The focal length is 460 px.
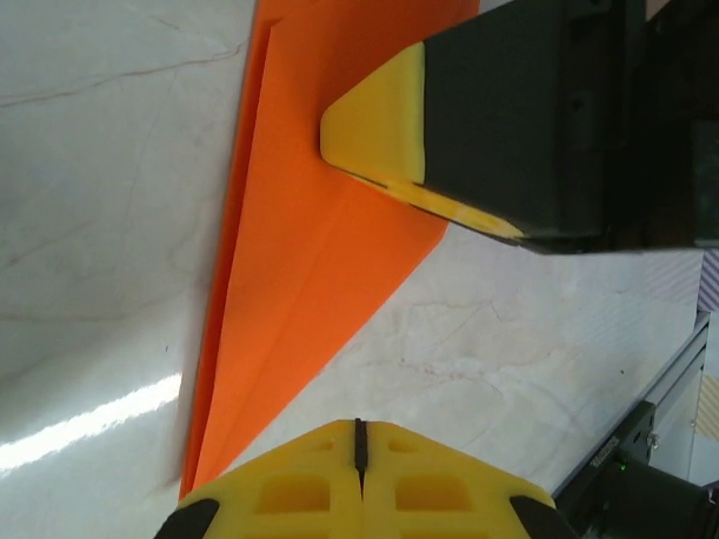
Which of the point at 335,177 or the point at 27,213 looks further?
the point at 335,177

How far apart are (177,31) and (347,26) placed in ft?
0.178

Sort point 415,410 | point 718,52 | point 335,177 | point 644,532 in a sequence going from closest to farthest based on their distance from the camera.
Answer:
1. point 718,52
2. point 335,177
3. point 415,410
4. point 644,532

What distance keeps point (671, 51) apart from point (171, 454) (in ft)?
0.511

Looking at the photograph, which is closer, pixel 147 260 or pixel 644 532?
pixel 147 260

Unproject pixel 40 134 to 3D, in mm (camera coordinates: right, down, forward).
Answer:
(-66, -28, 95)

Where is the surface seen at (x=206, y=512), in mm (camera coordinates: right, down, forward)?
(-20, 32, 60)

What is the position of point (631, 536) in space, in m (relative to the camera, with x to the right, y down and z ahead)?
(0.193, 0.189, 0.323)

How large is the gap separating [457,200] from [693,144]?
0.048 meters

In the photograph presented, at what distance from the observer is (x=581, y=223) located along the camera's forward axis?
0.370ft

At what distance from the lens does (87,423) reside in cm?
11.0

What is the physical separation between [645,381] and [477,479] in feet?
1.435

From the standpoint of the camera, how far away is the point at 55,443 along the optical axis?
0.347 ft

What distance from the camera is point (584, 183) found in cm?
11.3

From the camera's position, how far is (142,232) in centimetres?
11.2

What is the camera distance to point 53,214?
0.099 metres

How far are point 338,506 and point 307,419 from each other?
0.320 ft

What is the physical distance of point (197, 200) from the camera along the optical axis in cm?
12.0

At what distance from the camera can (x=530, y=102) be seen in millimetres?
109

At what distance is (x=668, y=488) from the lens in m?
0.324

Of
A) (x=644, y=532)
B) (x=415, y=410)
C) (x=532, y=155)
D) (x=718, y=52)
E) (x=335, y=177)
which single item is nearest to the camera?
(x=718, y=52)

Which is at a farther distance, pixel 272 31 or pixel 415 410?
pixel 415 410
